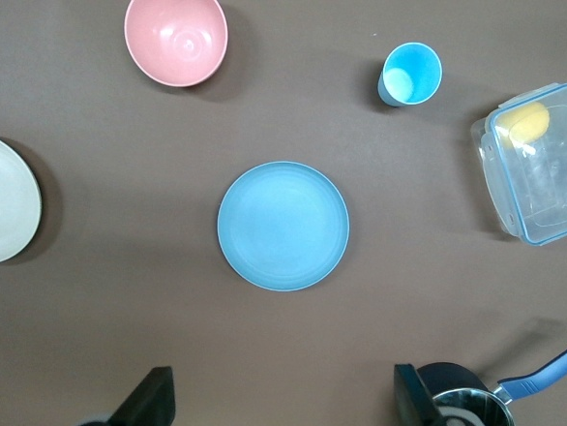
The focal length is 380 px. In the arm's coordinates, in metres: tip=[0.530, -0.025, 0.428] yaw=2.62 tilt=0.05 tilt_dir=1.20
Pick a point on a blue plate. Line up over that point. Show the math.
Blue plate: at (282, 225)
Where the gripper would land: (298, 228)
Offset right in the image: about -0.026 m
Offset up in the image: about 0.006 m
Image right, in the arm's axes = (cos(yaw), sin(yaw)) = (cos(2.62), sin(2.62)) = (-0.867, 0.498)
Image up, in the arm's axes = (-sin(yaw), cos(yaw)) = (-0.498, -0.867)
Move = offset right * image right + offset up * image up = -0.026 * (-0.867, 0.498) + 0.006 * (-0.498, -0.867) = (0.020, -0.018) m
Goal = tip + move = (0.530, -0.025) + (0.020, -0.018) = (0.550, -0.043) m
Distance to move = sqrt(0.020^2 + (-0.018)^2) = 0.027 m
Lined up before moving (within 0.02 m)? 0.027 >= 0.02, so no
